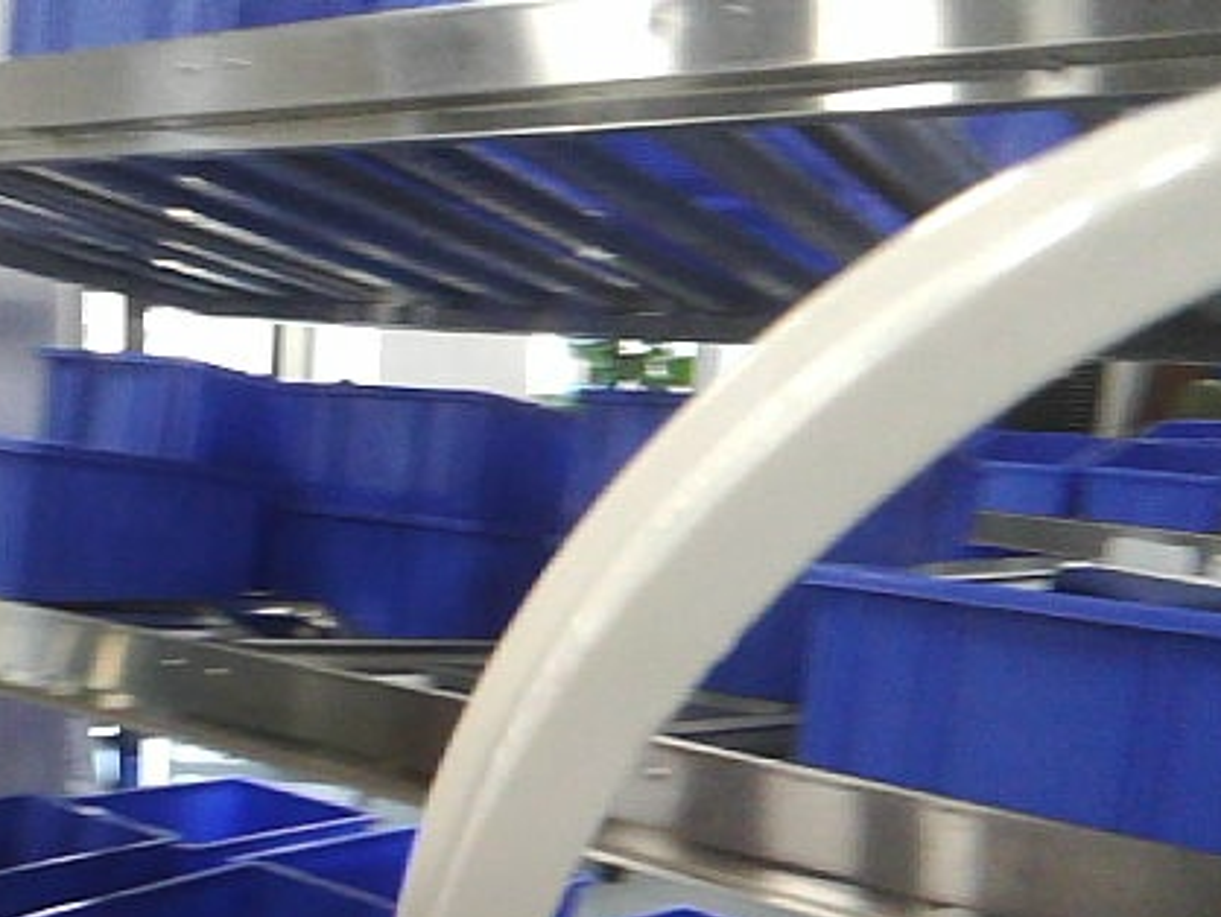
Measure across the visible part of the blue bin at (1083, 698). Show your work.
Actual size ≈ 14.1 cm
Endpoints: (1069, 818), (1096, 600)
Size in the image = √((1096 − 1069)² + (818 − 600)²) = 220 px
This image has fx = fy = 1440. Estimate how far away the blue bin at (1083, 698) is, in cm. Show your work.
Distance = focal length × actual size ÷ size in the image = 1440 × 14.1 ÷ 220 = 92.3 cm
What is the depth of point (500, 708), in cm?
9.0
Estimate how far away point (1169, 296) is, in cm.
7.4
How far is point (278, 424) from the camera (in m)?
1.672
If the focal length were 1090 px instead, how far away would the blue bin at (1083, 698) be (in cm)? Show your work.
Distance = focal length × actual size ÷ size in the image = 1090 × 14.1 ÷ 220 = 69.9 cm
